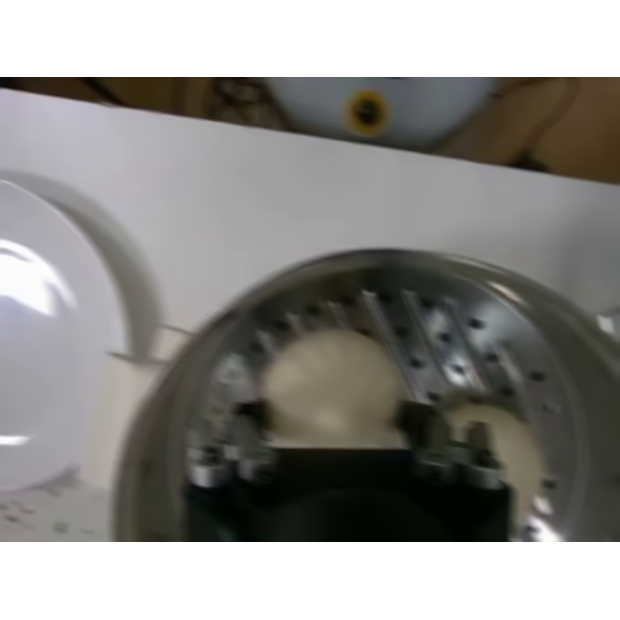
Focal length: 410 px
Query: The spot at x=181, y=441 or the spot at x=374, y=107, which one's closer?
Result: the spot at x=181, y=441
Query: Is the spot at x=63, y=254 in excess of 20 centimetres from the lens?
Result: yes
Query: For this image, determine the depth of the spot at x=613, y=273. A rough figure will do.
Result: approx. 40 centimetres
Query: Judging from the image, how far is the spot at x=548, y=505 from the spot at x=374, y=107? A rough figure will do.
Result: approx. 82 centimetres
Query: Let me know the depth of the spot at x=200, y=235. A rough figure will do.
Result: approx. 41 centimetres
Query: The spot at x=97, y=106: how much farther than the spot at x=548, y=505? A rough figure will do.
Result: approx. 12 centimetres
